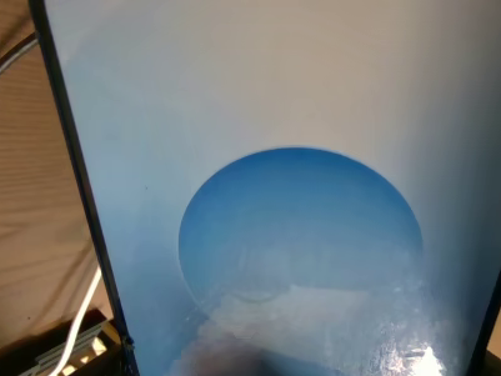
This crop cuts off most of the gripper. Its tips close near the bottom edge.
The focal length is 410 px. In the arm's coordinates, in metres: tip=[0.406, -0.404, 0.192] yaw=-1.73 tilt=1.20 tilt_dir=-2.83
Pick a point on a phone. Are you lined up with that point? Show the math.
Phone: at (314, 138)
Going straight down, the gripper lands at: (300, 369)
Gap right in the image ~ 0.034 m
Gap up in the image ~ 0.038 m
Image right, in the arm's axes = (cos(yaw), sin(yaw)) = (cos(-1.73), sin(-1.73)) = (-0.159, -0.987)
Image up, in the arm's axes = (-sin(yaw), cos(yaw)) = (0.987, -0.159)
Move = gap right * image right + gap up * image up = 0.034 * (-0.159, -0.987) + 0.038 * (0.987, -0.159) = (0.032, -0.040) m
Goal = tip + move = (0.406, -0.404) + (0.032, -0.040) = (0.438, -0.444) m
Length of the move = sqrt(0.032**2 + (-0.040)**2) = 0.051 m
Lined up (within 0.02 m)? 0.051 >= 0.02, so no
